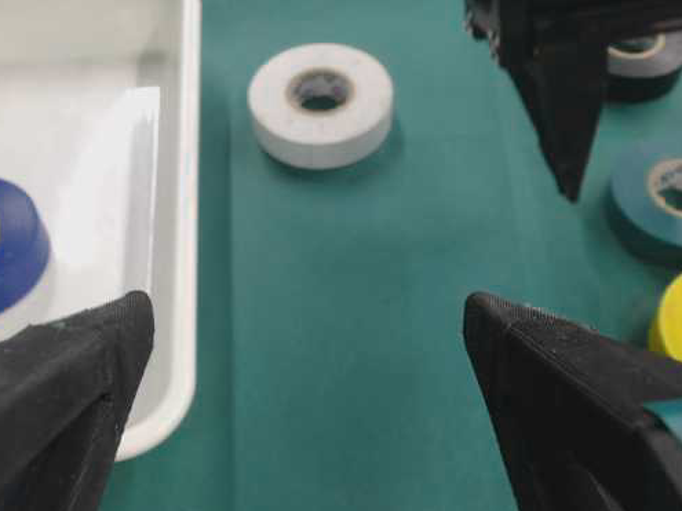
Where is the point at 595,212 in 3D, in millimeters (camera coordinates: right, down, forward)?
(126, -21, 441)

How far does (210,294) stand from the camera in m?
0.413

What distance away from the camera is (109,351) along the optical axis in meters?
0.140

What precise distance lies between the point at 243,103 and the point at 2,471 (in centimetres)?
40.3

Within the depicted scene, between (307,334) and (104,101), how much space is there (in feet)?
0.631

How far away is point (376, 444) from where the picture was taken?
36.7 centimetres

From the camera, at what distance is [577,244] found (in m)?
0.429

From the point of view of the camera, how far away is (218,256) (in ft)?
1.400

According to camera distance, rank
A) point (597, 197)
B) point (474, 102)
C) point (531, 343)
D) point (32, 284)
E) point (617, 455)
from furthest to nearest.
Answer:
1. point (474, 102)
2. point (597, 197)
3. point (32, 284)
4. point (531, 343)
5. point (617, 455)

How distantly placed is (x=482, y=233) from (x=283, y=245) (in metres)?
0.098

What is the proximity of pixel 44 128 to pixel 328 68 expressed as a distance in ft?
0.523

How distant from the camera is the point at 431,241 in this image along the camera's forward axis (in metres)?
0.431

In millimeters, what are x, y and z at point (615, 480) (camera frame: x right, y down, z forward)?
(31, 26, 100)

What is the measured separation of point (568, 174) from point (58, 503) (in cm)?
25.7

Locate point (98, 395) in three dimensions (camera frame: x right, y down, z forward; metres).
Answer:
(-0.039, 0.022, 0.138)

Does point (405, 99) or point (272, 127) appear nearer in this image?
point (272, 127)

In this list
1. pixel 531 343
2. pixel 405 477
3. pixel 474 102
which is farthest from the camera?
pixel 474 102

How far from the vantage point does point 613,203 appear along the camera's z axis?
42.7 cm

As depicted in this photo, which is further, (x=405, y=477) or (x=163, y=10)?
(x=163, y=10)

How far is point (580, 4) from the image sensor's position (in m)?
0.295

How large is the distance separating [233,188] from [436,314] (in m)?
0.127

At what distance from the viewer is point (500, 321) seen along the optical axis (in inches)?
5.58

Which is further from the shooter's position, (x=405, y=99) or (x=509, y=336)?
(x=405, y=99)
